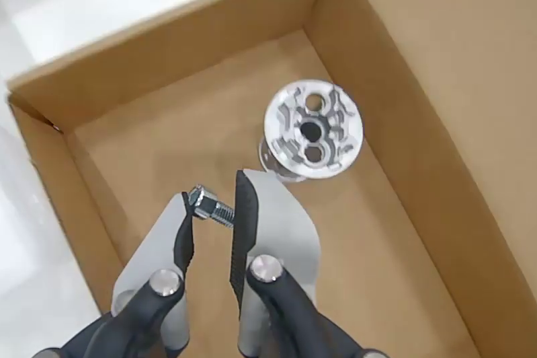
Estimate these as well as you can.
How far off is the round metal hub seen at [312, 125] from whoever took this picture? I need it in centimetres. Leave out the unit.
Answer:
18.4
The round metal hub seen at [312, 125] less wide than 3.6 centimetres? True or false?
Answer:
False
